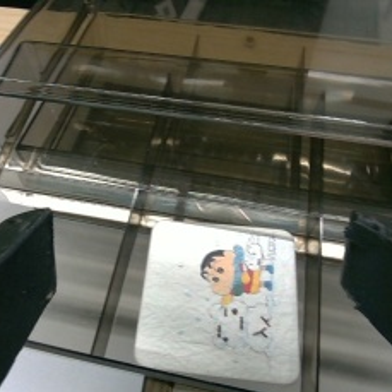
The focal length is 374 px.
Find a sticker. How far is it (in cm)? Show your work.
Pixel: (218, 303)
Edges: (142, 295), (297, 308)
Apparent size = sqrt((297 - 142)^2 + (308 - 295)^2) = 156 px
Real size ≈ 5.7 cm
Distance = focal length * real size / apparent size = 374 * 5.7 / 156 = 13.7 cm
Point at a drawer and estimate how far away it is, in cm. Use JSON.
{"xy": [86, 283], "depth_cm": 21.9}
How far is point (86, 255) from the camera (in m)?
0.229
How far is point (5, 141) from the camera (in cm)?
18.2
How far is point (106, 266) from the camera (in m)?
0.225
